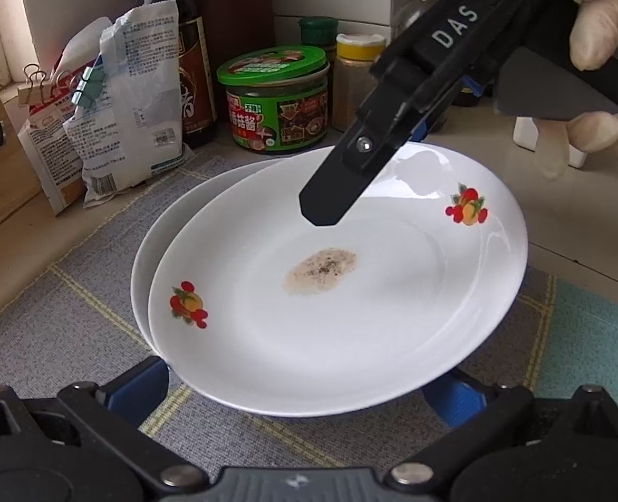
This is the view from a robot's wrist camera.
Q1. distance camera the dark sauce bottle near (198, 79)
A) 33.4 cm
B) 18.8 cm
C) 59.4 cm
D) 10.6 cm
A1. A) 33.4 cm

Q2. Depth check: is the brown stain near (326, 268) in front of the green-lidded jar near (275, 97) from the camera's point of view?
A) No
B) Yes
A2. B) Yes

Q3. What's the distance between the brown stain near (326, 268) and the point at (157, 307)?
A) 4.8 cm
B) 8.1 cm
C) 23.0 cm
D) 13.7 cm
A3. B) 8.1 cm

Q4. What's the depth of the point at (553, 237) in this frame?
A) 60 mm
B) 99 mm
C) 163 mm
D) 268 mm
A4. D) 268 mm

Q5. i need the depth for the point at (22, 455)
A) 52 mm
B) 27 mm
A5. A) 52 mm

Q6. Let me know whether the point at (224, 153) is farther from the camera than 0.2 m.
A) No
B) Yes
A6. B) Yes

